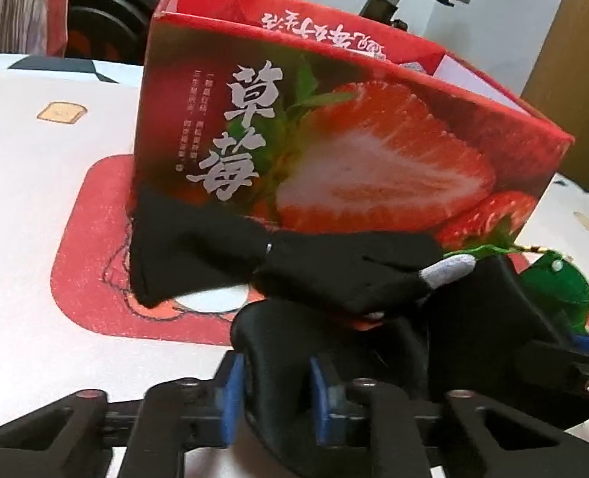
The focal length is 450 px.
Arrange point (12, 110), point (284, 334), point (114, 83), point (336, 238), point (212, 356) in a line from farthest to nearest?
point (114, 83) > point (12, 110) > point (336, 238) > point (212, 356) > point (284, 334)

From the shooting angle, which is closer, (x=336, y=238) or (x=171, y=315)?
(x=171, y=315)

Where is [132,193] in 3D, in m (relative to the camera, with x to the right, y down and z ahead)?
(-0.100, -0.029, 0.265)

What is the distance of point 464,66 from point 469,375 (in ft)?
1.182

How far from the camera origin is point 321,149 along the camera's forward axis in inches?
10.50

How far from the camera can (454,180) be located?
0.299 meters

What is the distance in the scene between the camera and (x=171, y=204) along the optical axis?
0.791ft

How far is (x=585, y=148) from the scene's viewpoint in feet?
2.578

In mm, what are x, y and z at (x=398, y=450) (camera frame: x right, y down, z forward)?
(19, 37, 72)

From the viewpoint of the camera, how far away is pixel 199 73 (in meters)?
0.224

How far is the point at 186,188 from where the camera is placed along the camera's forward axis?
26.8 centimetres

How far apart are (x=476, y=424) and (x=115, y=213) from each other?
0.250 metres

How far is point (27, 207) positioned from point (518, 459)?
0.929 feet

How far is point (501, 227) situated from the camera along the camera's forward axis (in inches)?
13.31

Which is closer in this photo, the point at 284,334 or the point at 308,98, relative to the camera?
the point at 284,334

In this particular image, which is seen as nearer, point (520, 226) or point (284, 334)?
point (284, 334)

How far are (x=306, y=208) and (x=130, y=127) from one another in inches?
7.32

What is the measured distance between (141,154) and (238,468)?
178 mm

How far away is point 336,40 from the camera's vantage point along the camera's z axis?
438 millimetres

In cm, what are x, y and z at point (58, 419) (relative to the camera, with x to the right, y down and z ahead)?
(-5.0, 3.8, 8.1)

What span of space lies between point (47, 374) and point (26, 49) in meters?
0.647

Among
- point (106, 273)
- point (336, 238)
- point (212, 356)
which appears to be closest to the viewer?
point (212, 356)

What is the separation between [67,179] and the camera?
11.17 inches
